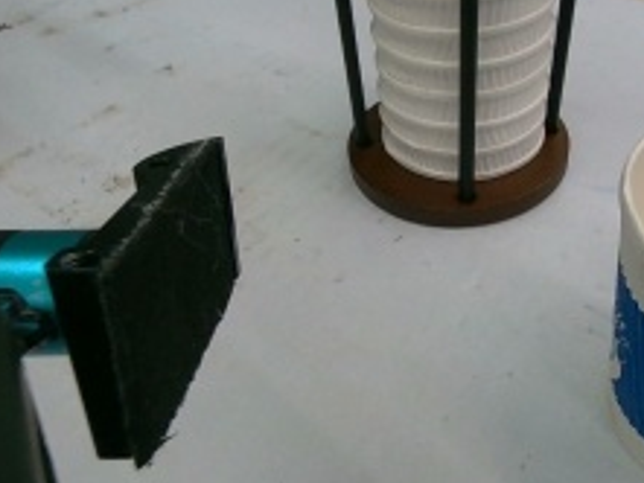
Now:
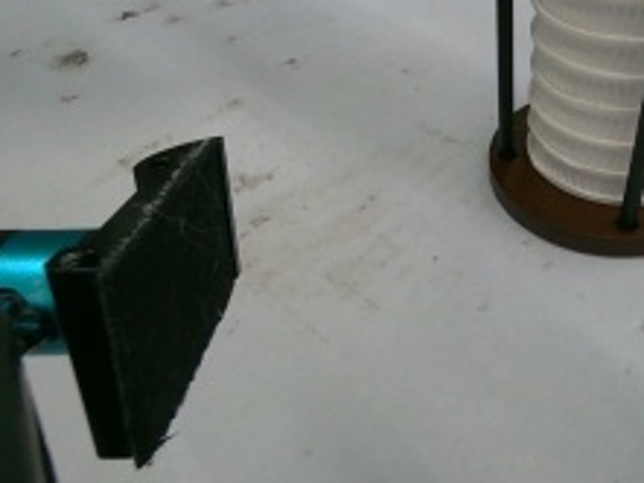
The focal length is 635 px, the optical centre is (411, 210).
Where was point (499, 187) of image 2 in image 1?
[356, 172]
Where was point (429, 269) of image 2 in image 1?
[291, 249]
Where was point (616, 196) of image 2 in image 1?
[453, 172]
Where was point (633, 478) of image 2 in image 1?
[461, 411]
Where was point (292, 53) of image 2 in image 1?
[169, 60]
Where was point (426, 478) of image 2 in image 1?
[280, 430]
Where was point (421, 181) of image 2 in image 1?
[287, 172]
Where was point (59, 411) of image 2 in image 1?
out of view
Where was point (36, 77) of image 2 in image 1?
out of view
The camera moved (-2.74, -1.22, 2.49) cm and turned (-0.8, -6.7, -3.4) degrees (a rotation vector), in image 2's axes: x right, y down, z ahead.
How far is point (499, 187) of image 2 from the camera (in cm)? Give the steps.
Match in image 1: (356, 172)
Lens distortion: small
With the camera's turn undone = (356, 172) rotated by (0.8, 6.7, 3.4) degrees = (433, 162)
Shift in x = 433 - 499 = -66 px
Pixels from centre = 433 - 411 = 22 px
Depth = (focal length * move right - pixels from centre * move ahead) / shift = (635 * (-2.74) - 22 * 2.49) / (-66) = (-1739.9 - 54.78) / (-66) = -1794.68 / (-66) = 27.2 cm
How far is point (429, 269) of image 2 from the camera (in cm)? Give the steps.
Match in image 1: (291, 249)
Lens distortion: small
With the camera's turn undone = (291, 249) rotated by (0.8, 6.7, 3.4) degrees = (365, 235)
Shift in x = 365 - 429 = -64 px
Pixels from centre = 365 - 411 = -46 px
Depth = (focal length * move right - pixels from centre * move ahead) / shift = (635 * (-2.74) - (-46) * 2.49) / (-64) = (-1739.9 - (-114.54)) / (-64) = -1625.36 / (-64) = 25.4 cm
